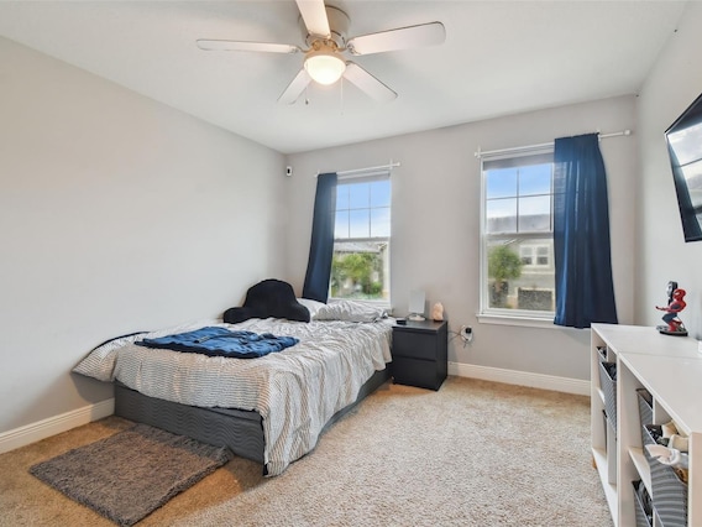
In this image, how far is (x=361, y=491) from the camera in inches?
67.5

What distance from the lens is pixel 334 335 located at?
2.75 m

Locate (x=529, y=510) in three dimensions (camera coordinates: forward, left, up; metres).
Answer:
(1.57, -0.83, -1.15)

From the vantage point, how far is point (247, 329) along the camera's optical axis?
3.03 m

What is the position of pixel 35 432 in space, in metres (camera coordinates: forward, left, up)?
(2.23, 2.05, -1.10)

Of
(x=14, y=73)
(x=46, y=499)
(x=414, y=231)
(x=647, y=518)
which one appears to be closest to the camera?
(x=647, y=518)

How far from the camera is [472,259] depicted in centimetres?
329

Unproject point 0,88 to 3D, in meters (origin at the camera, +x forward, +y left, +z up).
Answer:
(2.10, 2.14, 1.07)

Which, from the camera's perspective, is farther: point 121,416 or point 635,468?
point 121,416

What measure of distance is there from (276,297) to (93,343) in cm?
160

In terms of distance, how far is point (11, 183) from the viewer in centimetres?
215

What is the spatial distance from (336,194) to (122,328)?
2.51 m

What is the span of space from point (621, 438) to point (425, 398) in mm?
1611

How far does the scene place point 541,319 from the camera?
3.01 meters

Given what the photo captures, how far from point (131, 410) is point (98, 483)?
0.77m

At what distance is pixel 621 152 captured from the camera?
107 inches

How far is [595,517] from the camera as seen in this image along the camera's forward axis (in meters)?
1.51

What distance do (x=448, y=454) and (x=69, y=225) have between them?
9.65 feet

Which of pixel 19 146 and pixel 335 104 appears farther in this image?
pixel 335 104

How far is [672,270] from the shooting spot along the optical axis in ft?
6.53

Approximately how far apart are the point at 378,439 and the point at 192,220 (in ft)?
8.22

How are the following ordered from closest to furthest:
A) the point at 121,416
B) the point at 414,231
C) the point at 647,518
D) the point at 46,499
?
the point at 647,518
the point at 46,499
the point at 121,416
the point at 414,231

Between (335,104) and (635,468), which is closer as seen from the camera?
(635,468)
